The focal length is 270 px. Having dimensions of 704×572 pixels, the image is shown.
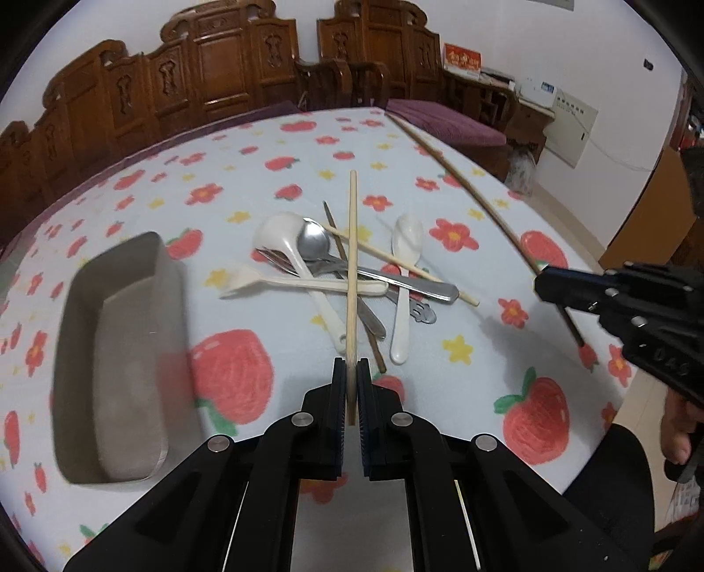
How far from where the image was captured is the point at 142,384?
0.535ft

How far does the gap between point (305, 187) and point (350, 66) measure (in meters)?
0.696

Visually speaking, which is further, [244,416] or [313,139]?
[313,139]

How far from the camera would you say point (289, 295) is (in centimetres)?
22.5

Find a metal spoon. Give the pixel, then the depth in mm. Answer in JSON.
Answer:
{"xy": [313, 241], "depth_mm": 243}

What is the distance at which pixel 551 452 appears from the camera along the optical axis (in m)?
0.146

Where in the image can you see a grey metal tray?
(79,352)

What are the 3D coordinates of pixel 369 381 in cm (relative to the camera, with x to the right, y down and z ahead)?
(0.7, 3.2, 10.1)

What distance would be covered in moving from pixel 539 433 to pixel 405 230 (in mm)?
226

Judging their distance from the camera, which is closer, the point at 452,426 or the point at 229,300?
the point at 452,426

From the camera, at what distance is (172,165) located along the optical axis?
0.390m

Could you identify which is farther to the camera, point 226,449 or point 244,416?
point 244,416

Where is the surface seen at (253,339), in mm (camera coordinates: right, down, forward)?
(-76, 31, 199)

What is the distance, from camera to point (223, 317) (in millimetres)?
209

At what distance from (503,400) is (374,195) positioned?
269 mm

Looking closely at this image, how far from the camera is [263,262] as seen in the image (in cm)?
24.6

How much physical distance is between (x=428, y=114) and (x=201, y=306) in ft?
3.681

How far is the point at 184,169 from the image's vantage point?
0.374 meters

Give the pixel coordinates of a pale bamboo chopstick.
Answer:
(352, 246)

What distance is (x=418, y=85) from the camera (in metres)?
1.093
